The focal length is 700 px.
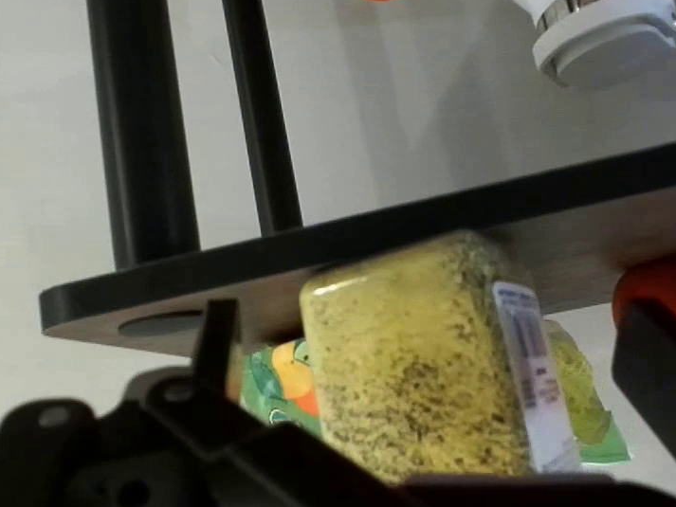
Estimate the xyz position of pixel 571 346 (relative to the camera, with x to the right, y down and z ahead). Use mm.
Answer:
(114, 46, 348)

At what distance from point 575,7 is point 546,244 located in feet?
0.487

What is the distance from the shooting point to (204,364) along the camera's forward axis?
0.409 feet

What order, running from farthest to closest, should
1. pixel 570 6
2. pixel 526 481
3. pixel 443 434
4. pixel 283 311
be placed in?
pixel 570 6
pixel 283 311
pixel 443 434
pixel 526 481

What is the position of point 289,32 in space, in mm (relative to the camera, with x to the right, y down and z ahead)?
(-46, -208, 657)

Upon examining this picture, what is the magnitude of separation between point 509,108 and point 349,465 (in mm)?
573

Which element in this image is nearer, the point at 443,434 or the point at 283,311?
the point at 443,434

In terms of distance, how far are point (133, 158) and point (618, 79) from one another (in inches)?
9.53

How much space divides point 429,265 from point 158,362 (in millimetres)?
487

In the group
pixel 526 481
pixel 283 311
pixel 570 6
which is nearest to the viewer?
pixel 526 481

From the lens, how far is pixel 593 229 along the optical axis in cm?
22.2

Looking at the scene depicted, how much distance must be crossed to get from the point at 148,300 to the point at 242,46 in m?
0.342

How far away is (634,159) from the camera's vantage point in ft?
0.621

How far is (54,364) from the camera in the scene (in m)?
0.633

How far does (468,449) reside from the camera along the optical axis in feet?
0.566

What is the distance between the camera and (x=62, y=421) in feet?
0.337

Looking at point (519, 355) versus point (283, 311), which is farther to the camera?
point (283, 311)

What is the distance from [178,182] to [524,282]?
12.2 cm

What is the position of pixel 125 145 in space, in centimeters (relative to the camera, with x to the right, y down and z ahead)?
(-7.4, -3.7, 23.8)

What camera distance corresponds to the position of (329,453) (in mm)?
92

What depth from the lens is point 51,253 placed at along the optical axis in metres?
0.651

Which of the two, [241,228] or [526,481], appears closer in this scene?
[526,481]

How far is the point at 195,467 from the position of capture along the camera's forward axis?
0.335 feet
